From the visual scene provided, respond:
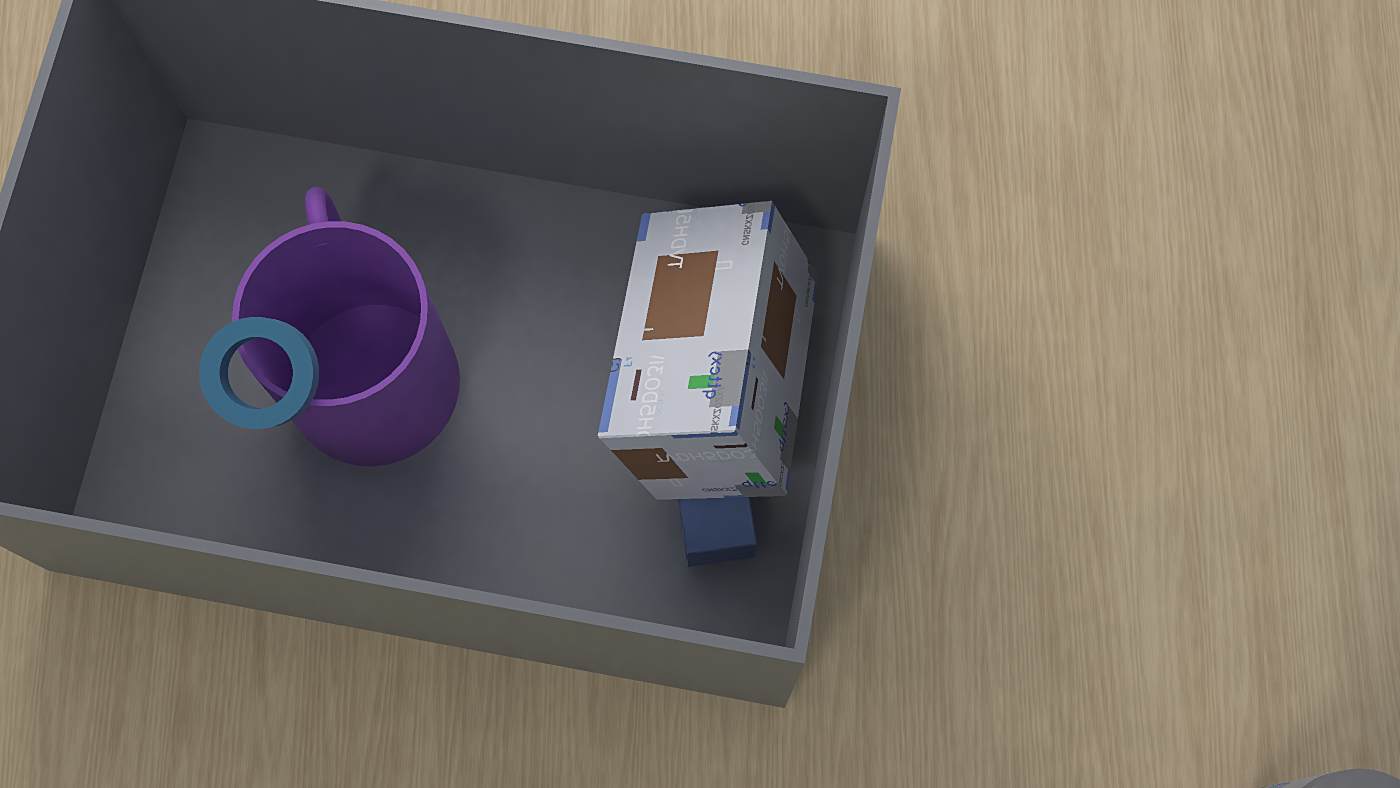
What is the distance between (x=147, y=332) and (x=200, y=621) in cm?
15.7

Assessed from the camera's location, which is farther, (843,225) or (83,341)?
(843,225)

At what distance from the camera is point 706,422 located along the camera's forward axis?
79.5 centimetres

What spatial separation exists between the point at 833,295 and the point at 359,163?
26.7 cm

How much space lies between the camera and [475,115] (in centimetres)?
88.5

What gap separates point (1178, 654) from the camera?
0.883 meters

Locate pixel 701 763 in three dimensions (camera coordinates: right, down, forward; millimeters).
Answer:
(1, 182, 868)

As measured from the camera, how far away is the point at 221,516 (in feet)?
2.949

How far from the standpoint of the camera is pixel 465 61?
827mm

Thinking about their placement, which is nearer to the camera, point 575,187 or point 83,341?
point 83,341

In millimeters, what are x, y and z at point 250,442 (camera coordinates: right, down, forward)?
(-233, 25, 910)

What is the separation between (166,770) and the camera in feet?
2.842

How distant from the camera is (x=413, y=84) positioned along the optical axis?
86.3 cm

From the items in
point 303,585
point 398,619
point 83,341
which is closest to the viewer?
point 303,585

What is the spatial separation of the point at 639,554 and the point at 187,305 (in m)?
0.275

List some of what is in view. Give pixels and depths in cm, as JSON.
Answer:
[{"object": "mug", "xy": [352, 337], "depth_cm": 92.2}]

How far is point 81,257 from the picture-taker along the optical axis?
85.4cm

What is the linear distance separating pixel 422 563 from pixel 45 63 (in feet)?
0.979
